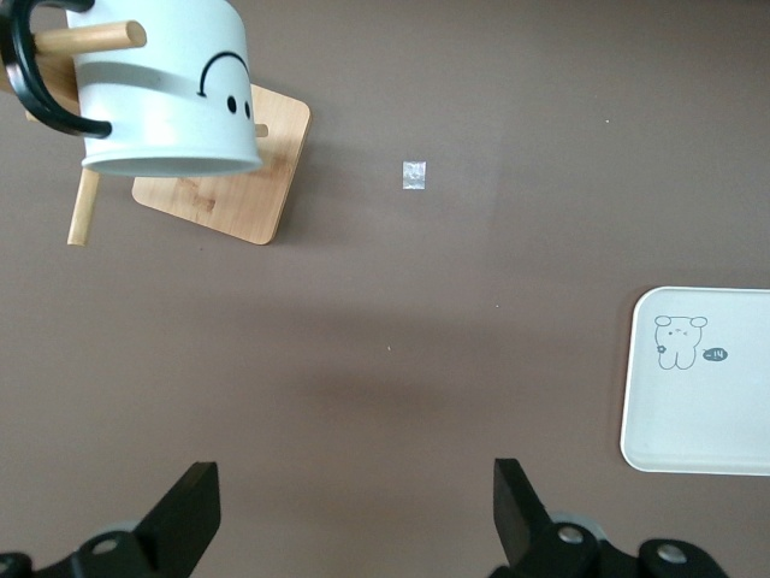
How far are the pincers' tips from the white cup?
7.2 inches.
